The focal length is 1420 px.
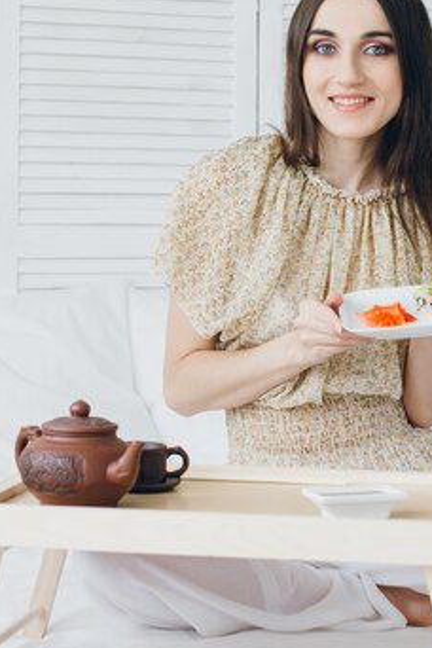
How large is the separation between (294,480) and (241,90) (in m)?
1.55

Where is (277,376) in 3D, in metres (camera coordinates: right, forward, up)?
(0.08, 1.85, -0.07)

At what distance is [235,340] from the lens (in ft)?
6.58

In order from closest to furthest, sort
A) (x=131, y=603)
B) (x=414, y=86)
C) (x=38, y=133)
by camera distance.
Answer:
(x=131, y=603) < (x=414, y=86) < (x=38, y=133)

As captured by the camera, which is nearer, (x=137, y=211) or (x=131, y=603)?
(x=131, y=603)

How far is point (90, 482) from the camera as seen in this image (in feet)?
4.78

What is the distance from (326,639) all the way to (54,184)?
1.55m

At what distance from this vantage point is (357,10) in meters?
1.97

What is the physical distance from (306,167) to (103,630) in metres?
0.74

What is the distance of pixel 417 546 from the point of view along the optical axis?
4.47 feet

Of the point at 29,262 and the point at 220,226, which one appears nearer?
the point at 220,226

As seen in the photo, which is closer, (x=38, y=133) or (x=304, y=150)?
(x=304, y=150)

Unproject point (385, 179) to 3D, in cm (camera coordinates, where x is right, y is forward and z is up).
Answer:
(25, 206, 21)

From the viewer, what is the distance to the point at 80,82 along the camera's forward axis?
9.91ft

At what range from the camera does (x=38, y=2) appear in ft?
9.80

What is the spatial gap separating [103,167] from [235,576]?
152 cm

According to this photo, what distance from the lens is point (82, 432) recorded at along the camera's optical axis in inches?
58.3

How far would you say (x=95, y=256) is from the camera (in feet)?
9.98

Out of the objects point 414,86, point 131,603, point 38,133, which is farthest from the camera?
point 38,133

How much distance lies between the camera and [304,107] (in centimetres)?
205

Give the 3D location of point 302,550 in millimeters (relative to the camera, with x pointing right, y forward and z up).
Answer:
(82, 1362, -215)

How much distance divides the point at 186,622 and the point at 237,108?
1.61 metres

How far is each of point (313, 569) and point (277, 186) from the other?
0.58 metres
